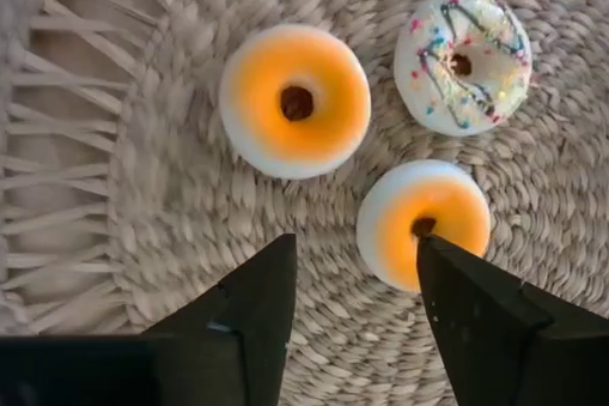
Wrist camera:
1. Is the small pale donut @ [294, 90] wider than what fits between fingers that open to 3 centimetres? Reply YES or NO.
YES
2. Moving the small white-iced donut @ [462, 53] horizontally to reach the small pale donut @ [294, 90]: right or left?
left
